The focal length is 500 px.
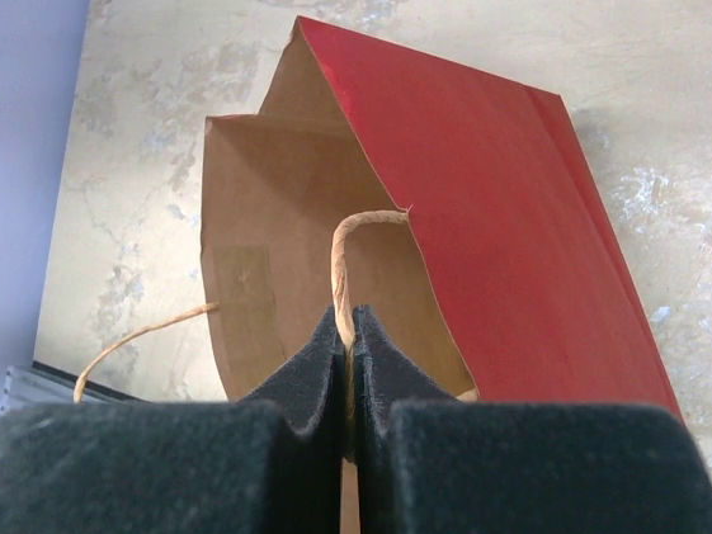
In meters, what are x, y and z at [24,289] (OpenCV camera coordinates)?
(-0.539, 0.037, 0.799)

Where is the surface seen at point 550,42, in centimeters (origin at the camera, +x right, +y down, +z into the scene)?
(17.7, -20.5, 45.0)

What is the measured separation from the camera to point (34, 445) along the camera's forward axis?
1.29 inches

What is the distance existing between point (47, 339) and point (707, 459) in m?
0.861

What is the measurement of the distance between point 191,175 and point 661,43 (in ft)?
1.770

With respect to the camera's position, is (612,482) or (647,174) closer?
(612,482)

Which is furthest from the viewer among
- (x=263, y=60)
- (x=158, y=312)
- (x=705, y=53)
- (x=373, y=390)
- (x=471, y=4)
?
(x=158, y=312)

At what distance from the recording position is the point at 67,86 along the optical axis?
2.652ft

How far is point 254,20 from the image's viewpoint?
2.062 ft

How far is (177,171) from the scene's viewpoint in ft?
2.208

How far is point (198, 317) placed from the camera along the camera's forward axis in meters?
0.629

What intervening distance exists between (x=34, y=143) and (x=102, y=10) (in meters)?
0.242

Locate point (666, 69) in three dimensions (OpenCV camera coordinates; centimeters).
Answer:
(25.5, -16.3, 40.3)

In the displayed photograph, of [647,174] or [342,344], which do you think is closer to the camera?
[342,344]

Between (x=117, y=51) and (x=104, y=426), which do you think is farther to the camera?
(x=117, y=51)

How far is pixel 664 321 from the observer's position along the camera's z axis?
39.1 centimetres

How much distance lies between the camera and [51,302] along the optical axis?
0.788m

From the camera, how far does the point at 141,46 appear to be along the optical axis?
734 mm

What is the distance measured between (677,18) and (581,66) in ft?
0.252

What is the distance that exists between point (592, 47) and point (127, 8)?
2.248 feet

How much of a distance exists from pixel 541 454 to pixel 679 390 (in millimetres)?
431

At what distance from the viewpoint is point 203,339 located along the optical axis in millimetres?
623

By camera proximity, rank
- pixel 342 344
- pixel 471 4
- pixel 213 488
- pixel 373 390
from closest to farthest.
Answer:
1. pixel 213 488
2. pixel 373 390
3. pixel 342 344
4. pixel 471 4
